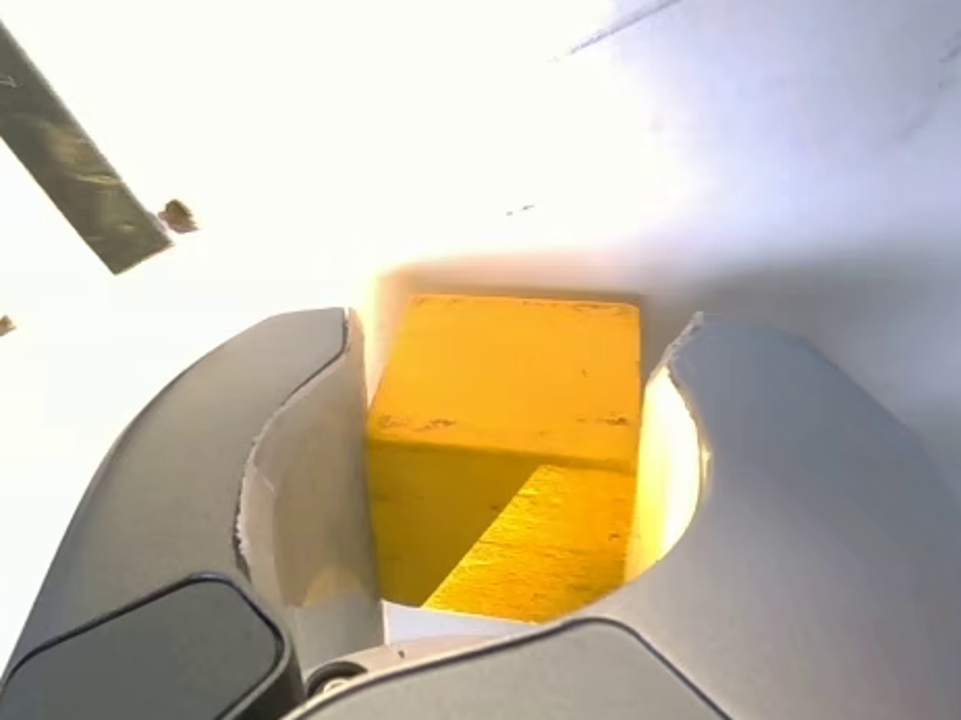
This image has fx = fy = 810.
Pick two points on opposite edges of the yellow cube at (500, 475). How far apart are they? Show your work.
Physical span ≈ 5.6 cm
Endpoints: (494, 616), (509, 298)
Span in the image = √((509 - 494)² + (616 - 298)²) = 318 px
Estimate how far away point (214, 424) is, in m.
0.092
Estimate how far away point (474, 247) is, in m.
0.149
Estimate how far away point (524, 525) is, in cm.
11.8
